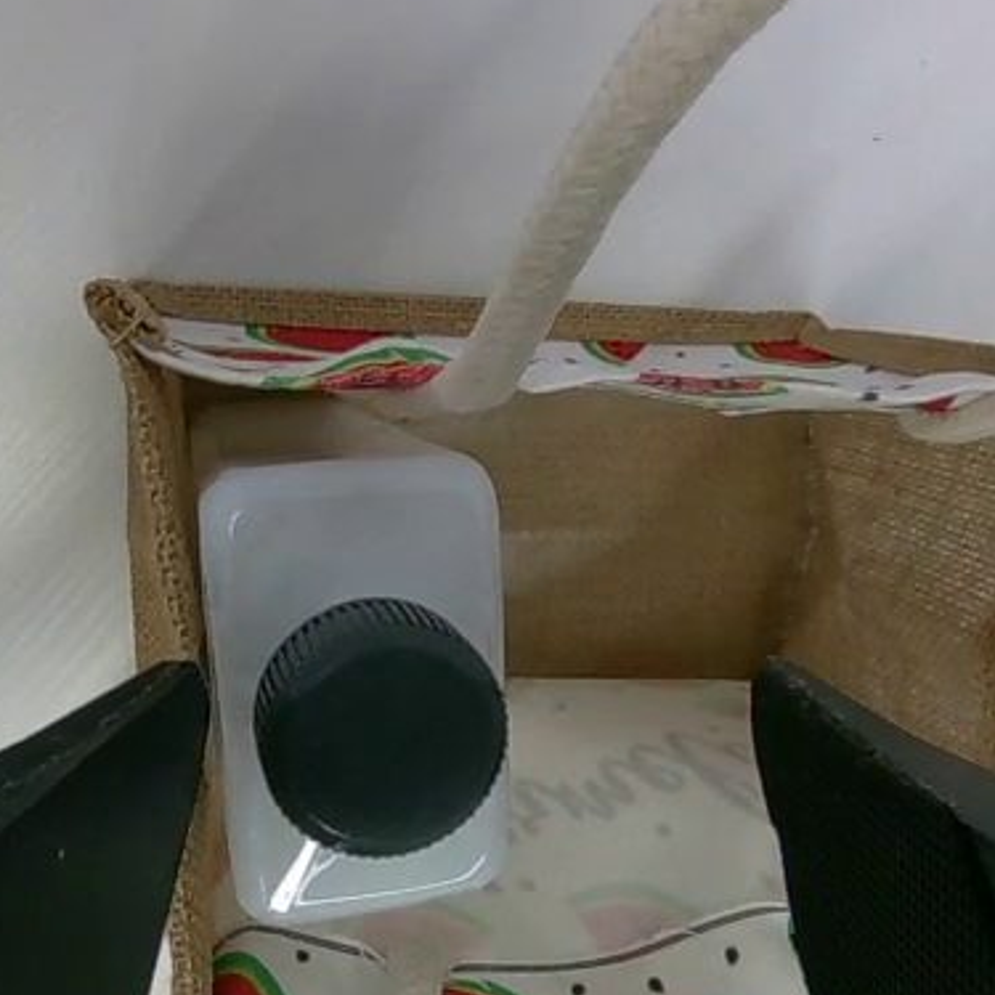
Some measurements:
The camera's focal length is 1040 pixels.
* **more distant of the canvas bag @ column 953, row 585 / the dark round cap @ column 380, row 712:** The canvas bag.
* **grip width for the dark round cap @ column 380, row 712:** 0.036 meters.
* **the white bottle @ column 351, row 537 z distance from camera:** 0.153 meters.
